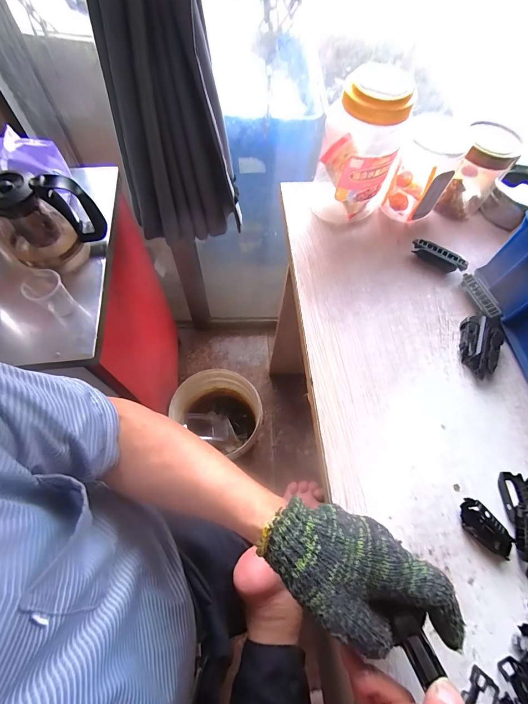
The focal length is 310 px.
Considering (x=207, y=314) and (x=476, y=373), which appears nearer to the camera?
(x=476, y=373)

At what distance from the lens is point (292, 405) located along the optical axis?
3.653 feet

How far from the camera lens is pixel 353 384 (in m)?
0.38

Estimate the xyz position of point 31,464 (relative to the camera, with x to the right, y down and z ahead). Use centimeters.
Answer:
(-18.1, 8.8, 23.7)

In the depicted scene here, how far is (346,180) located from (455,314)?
236mm

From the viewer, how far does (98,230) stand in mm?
495

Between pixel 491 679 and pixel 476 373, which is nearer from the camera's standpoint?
pixel 491 679

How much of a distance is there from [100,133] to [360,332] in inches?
27.70

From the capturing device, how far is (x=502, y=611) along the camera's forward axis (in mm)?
286

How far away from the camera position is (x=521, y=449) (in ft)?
1.15

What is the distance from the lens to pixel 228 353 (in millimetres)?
1229

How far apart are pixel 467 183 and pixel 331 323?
0.36 meters

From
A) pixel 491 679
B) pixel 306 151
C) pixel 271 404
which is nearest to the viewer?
pixel 491 679

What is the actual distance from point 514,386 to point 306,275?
30.1 cm

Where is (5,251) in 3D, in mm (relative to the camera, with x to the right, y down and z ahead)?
(-498, -194, 591)

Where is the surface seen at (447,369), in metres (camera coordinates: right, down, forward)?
(0.231, 0.023, 0.390)

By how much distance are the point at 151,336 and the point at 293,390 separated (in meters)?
0.58

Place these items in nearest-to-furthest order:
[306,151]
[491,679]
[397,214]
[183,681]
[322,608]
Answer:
1. [322,608]
2. [491,679]
3. [183,681]
4. [397,214]
5. [306,151]

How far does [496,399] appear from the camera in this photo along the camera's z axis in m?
0.38

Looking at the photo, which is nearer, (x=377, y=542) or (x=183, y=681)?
(x=377, y=542)

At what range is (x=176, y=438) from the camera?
1.057ft

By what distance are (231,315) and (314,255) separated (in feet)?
2.59

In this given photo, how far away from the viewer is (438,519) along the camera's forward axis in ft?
1.04
